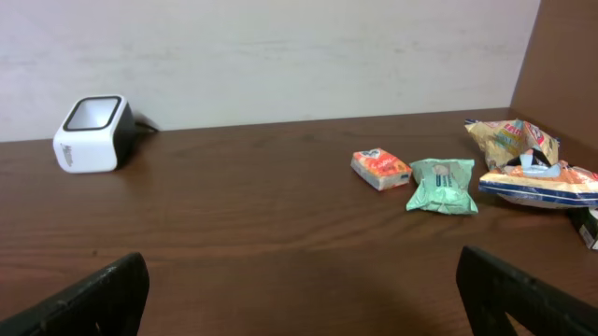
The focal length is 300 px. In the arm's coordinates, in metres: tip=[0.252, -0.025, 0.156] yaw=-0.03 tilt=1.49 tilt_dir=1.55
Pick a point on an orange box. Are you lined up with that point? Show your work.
Orange box: at (377, 164)
Spot straight below the gripper: below the image
Offset right in the image ≈ 0.106 m
Offset up in the image ≈ 0.311 m
Image right, in the arm's axes = (cos(yaw), sin(yaw)) = (cos(-0.03), sin(-0.03)) = (1.000, -0.030)
Image up, in the arm's axes = (-sin(yaw), cos(yaw)) = (0.030, 1.000)
Move = offset right * image right + offset up * image up = 0.106 * (1.000, -0.030) + 0.311 * (0.030, 1.000) = (0.115, 0.308) m
Target = tip + move = (0.252, -0.025) + (0.115, 0.308) = (0.367, 0.283) m
Length of the move = sqrt(0.115^2 + 0.308^2) = 0.329 m
Lined up (within 0.02 m)? 0.329 >= 0.02, so no
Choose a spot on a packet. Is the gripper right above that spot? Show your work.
Packet: at (443, 175)
Spot straight below the gripper: below the image
Offset right in the image ≈ 0.178 m
Offset up in the image ≈ 0.263 m
Image right, in the arm's axes = (cos(yaw), sin(yaw)) = (cos(-0.03), sin(-0.03)) = (1.000, -0.030)
Image up, in the arm's axes = (-sin(yaw), cos(yaw)) = (0.030, 1.000)
Move = offset right * image right + offset up * image up = 0.178 * (1.000, -0.030) + 0.263 * (0.030, 1.000) = (0.186, 0.258) m
Target = tip + move = (0.252, -0.025) + (0.186, 0.258) = (0.438, 0.233) m
Length of the move = sqrt(0.186^2 + 0.258^2) = 0.318 m
Lined up (within 0.02 m)? 0.318 >= 0.02, so no
